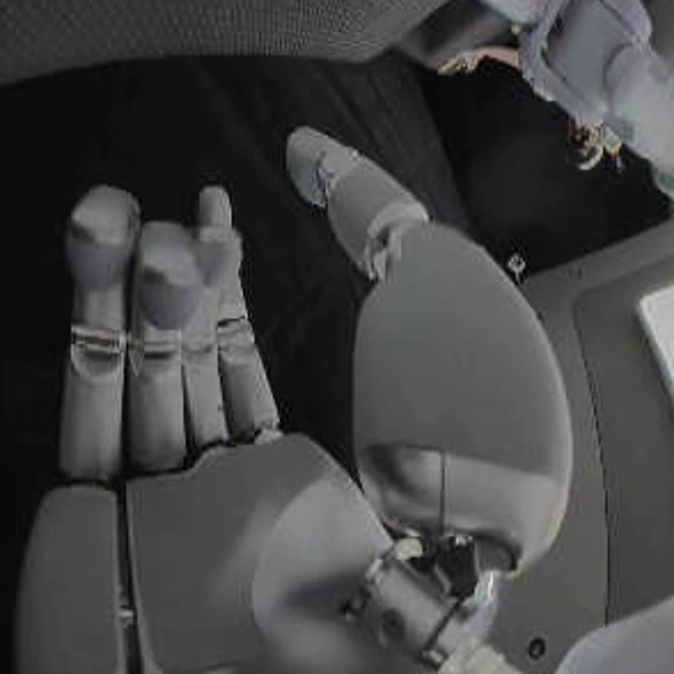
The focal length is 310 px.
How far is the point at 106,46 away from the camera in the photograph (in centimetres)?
16.1

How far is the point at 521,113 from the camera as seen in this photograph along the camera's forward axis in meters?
2.247

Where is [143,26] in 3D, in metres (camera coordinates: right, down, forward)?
(-0.160, -0.208, 0.170)

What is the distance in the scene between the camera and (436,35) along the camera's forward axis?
114.7cm

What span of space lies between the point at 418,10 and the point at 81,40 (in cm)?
63.4

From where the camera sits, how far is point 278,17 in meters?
0.288

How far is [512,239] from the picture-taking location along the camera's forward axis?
113.57 inches

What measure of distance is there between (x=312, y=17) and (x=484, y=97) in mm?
2758

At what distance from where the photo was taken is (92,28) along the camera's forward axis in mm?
134

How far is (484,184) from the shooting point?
2.715 m

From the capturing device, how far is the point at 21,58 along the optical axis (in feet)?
0.337

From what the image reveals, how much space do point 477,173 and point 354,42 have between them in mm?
2673

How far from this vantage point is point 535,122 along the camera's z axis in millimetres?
2234

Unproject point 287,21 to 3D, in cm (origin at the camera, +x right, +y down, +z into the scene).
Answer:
(-5.2, -32.4, 30.9)

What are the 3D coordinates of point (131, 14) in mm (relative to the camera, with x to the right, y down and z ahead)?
(-158, -201, 150)
